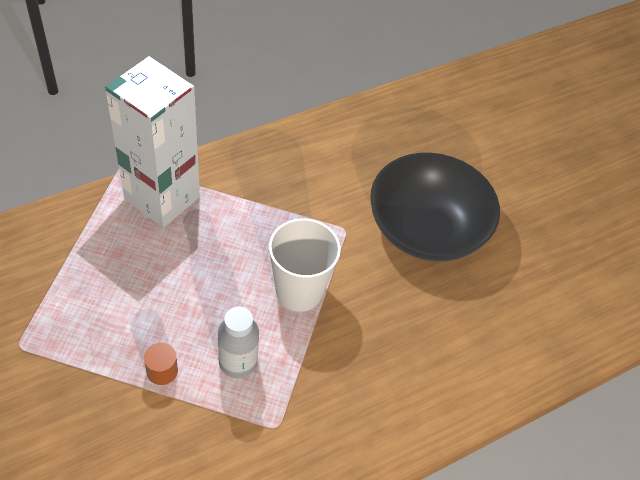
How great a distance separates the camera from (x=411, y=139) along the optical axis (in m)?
1.196

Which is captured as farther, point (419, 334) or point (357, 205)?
point (357, 205)

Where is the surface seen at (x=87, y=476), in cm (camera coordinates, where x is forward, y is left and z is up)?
(88.3, 24.3, -24.7)

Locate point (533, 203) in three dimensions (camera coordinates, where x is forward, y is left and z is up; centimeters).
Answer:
(114.7, -29.0, 5.0)

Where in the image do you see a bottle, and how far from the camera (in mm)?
(238, 343), 900 mm

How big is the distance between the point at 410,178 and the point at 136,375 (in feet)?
1.435

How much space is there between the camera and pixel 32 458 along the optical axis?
889 mm

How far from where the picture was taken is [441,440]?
3.081 ft

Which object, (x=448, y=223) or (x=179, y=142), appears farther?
(x=448, y=223)

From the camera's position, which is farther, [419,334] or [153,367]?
[419,334]

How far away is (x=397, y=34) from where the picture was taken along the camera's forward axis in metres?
2.572

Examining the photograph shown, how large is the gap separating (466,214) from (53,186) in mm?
1343

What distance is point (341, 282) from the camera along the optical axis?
104.8 centimetres

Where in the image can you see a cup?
(302, 257)

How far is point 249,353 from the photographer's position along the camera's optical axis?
0.919 m

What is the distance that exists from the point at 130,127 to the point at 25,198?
1.266 m

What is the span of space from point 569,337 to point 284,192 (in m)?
0.406

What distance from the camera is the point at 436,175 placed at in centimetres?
112.6

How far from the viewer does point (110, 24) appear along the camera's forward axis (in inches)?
98.06
